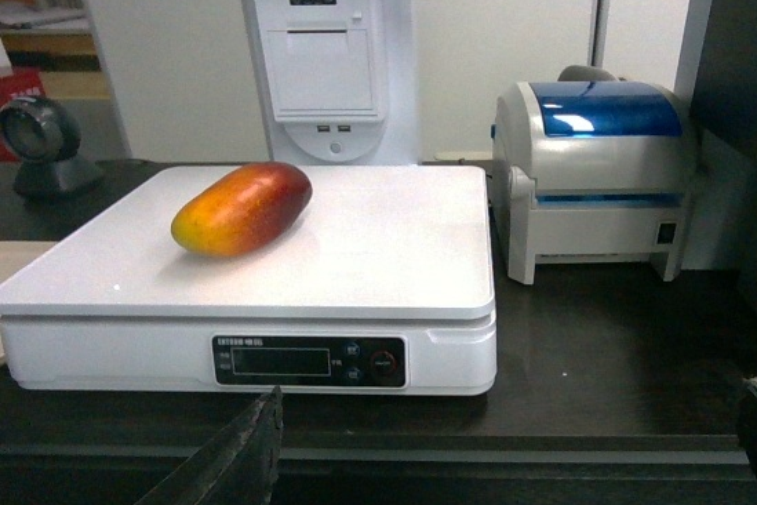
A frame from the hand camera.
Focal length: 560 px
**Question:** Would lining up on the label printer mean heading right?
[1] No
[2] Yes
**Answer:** [2] Yes

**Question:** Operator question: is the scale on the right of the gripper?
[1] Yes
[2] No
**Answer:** [2] No

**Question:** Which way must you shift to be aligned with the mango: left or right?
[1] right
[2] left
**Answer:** [2] left

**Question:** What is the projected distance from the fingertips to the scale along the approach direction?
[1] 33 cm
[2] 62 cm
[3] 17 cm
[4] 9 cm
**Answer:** [1] 33 cm

